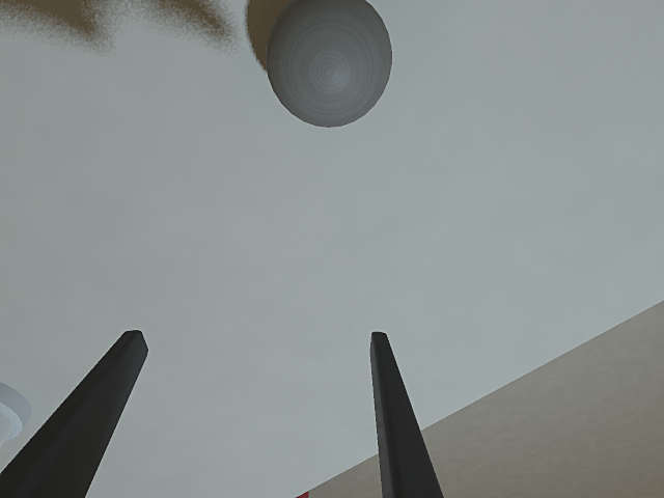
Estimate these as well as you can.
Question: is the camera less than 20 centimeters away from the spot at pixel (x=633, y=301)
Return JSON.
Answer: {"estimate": false}

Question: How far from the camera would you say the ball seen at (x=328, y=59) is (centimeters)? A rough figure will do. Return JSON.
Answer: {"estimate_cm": 18}

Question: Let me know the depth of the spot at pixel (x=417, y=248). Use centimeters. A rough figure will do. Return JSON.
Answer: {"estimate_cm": 32}

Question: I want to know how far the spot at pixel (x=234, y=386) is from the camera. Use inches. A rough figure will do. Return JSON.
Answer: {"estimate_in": 16}

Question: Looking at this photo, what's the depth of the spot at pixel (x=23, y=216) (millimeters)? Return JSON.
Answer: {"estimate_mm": 292}

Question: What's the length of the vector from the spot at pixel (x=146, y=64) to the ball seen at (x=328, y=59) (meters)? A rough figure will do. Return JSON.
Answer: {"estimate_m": 0.13}

